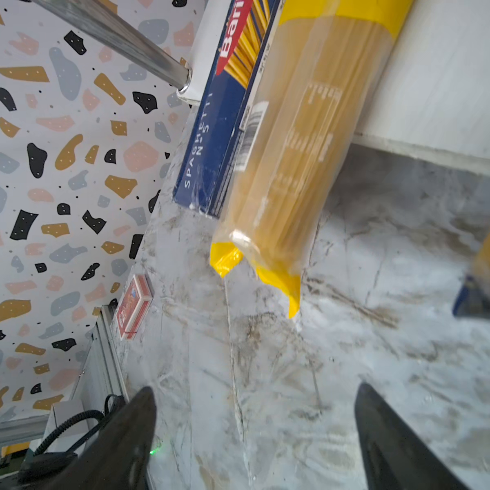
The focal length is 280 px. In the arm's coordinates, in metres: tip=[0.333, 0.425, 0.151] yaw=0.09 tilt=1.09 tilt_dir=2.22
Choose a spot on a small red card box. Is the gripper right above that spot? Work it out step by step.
Small red card box: pixel (137, 298)
Spot straight below the gripper: (392, 379)
Error right in the picture ≈ -0.366 m
Error up in the picture ≈ 0.098 m
Picture right, in the arm's axes = (cos(yaw), sin(yaw)) = (cos(0.09), sin(0.09)) = (0.996, 0.090)
Picture up, in the arm's axes = (-sin(yaw), cos(yaw)) = (-0.090, 0.996)
Move = error right × picture right + error up × picture up = -0.366 × (0.996, 0.090) + 0.098 × (-0.090, 0.996) = (-0.373, 0.065) m
Goal = tip + move = (0.333, 0.425) + (-0.373, 0.065) = (-0.040, 0.490) m
Length of the move = √((-0.373)² + 0.065²) = 0.379 m
Lined up (within 0.02 m)? 0.379 ≥ 0.02, so no
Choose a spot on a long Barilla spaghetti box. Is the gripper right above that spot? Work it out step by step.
Long Barilla spaghetti box: pixel (238, 63)
Spot straight below the gripper: (392, 379)
Error right in the picture ≈ -0.025 m
Error up in the picture ≈ 0.189 m
Picture right, in the arm's axes = (cos(yaw), sin(yaw)) = (cos(0.09), sin(0.09)) = (0.996, 0.090)
Picture up, in the arm's axes = (-sin(yaw), cos(yaw)) = (-0.090, 0.996)
Move = error right × picture right + error up × picture up = -0.025 × (0.996, 0.090) + 0.189 × (-0.090, 0.996) = (-0.042, 0.186) m
Goal = tip + move = (0.333, 0.425) + (-0.042, 0.186) = (0.291, 0.611) m
Length of the move = √((-0.042)² + 0.186²) = 0.191 m
Lined up (within 0.02 m)? 0.191 ≥ 0.02, so no
